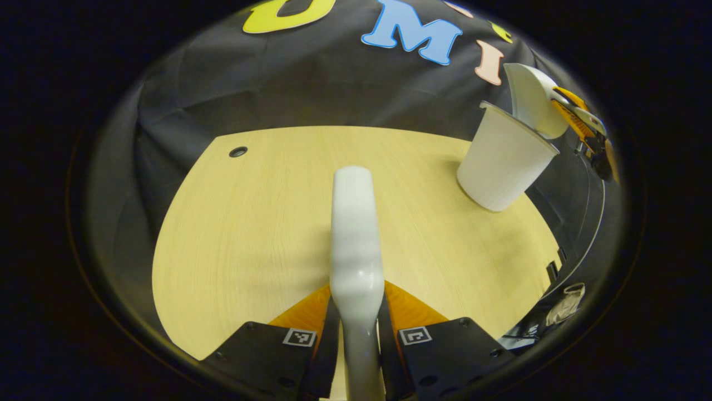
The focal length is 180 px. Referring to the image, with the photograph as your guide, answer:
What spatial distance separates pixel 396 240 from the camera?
0.248 meters

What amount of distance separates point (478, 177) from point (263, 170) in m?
0.457

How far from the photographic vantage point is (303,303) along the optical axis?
102mm

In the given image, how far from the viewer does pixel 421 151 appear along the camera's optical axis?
45.4 cm

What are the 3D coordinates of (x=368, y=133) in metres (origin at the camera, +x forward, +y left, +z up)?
(0.483, -0.038, 0.232)

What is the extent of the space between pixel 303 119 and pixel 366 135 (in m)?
0.205

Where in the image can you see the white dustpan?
(534,106)

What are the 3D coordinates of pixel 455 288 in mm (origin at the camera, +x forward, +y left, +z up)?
(201, -145, -140)

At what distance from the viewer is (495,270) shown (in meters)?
0.222

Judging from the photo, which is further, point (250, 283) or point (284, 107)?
point (284, 107)

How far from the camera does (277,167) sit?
1.069 ft

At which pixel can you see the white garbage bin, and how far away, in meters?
(500,167), 0.268 meters

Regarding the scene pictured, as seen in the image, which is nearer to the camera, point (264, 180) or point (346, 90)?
point (264, 180)

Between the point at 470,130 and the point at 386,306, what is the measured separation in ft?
2.719

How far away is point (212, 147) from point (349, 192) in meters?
0.519

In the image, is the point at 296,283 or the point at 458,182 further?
the point at 458,182

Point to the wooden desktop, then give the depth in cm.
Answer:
(250, 222), 23.3 cm

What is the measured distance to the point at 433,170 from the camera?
393 millimetres

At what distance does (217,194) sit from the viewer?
0.261 m

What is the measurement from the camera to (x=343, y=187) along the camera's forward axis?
0.469ft

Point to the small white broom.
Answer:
(356, 234)
